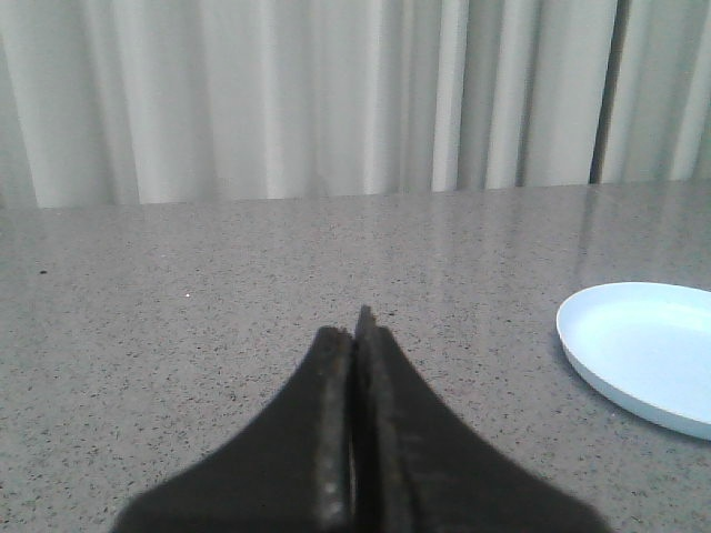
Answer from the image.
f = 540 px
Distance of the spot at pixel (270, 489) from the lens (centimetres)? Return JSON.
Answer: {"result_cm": 6.2}
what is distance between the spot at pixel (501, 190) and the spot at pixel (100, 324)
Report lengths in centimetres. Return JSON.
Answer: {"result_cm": 55.8}
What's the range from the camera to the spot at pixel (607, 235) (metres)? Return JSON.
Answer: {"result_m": 0.627}
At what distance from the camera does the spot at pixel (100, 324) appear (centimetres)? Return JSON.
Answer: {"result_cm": 45.9}
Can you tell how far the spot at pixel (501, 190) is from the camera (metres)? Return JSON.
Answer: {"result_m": 0.792}
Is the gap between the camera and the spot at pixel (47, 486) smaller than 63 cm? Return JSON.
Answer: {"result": true}
